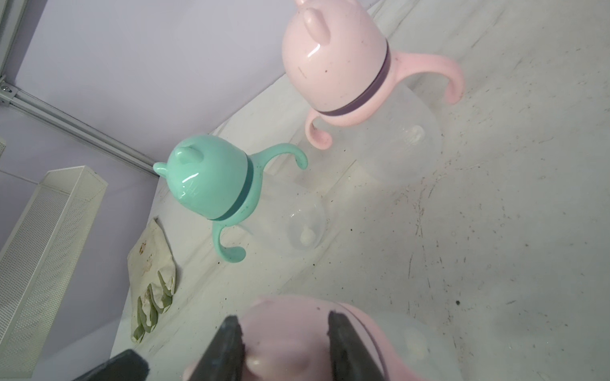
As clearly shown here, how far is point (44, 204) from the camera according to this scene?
20.51 inches

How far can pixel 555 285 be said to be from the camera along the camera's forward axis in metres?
0.199

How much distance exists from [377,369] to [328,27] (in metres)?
0.157

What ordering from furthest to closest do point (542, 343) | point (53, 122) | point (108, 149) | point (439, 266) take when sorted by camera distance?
point (108, 149), point (53, 122), point (439, 266), point (542, 343)

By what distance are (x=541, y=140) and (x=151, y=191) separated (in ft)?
2.716

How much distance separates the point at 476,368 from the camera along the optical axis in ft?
0.680

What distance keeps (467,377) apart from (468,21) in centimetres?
33.0

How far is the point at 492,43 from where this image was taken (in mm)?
290

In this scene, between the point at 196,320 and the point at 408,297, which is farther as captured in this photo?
the point at 196,320

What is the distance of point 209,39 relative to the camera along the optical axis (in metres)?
0.489

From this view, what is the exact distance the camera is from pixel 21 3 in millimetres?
390

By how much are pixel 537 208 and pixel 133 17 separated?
2.009ft

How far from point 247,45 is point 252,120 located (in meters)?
0.134

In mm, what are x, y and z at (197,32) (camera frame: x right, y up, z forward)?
(-203, 277, 478)

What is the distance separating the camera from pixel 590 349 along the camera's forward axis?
0.181 m

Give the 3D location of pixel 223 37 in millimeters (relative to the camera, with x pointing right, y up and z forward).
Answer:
(-156, 272, 488)

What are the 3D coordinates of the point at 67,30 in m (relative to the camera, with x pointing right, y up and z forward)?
(-0.444, 0.279, 0.454)

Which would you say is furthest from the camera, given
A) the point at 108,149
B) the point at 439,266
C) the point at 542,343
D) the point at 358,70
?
the point at 108,149

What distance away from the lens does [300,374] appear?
8.6cm

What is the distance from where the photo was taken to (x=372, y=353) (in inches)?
3.93

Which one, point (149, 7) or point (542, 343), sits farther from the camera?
point (149, 7)

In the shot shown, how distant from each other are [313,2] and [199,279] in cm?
41.5

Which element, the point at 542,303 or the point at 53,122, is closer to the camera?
the point at 542,303
